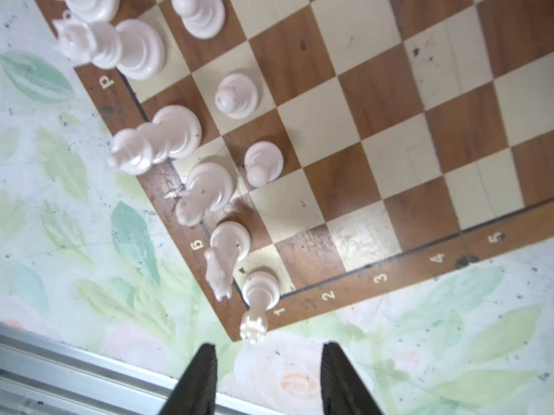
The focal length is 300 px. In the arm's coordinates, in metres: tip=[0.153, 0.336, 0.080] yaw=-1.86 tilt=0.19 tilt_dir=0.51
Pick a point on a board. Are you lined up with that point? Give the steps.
Board: at (414, 48)
Spot straight below the gripper: (280, 264)
Offset right in the image: about 0.047 m
Offset up in the image: about 0.087 m
Image right, in the arm's axes = (cos(yaw), sin(yaw)) = (cos(-1.86), sin(-1.86)) = (-0.285, -0.958)
Image up, in the arm's axes = (-sin(yaw), cos(yaw)) = (0.958, -0.285)
Move = offset right * image right + offset up * image up = 0.047 * (-0.285, -0.958) + 0.087 * (0.958, -0.285) = (0.070, -0.070) m
Target = tip + move = (0.153, 0.336) + (0.070, -0.070) = (0.223, 0.266) m
Distance to move = sqrt(0.070^2 + (-0.070)^2) = 0.099 m
Lined up (within 0.02 m)? 0.099 >= 0.02, so no
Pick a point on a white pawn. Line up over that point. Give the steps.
White pawn: at (197, 3)
Spot straight below the gripper: (280, 264)
Offset right in the image: about -0.025 m
Offset up in the image: about 0.098 m
Image right, in the arm's axes = (cos(yaw), sin(yaw)) = (cos(-1.86), sin(-1.86)) = (-0.285, -0.958)
Image up, in the arm's axes = (-sin(yaw), cos(yaw)) = (0.958, -0.285)
Move = offset right * image right + offset up * image up = -0.025 * (-0.285, -0.958) + 0.098 * (0.958, -0.285) = (0.101, -0.004) m
Target = tip + move = (0.153, 0.336) + (0.101, -0.004) = (0.254, 0.332) m
Distance to move = sqrt(0.101^2 + (-0.004)^2) = 0.101 m
Lined up to begin with (within 0.02 m)? 0.101 >= 0.02, so no
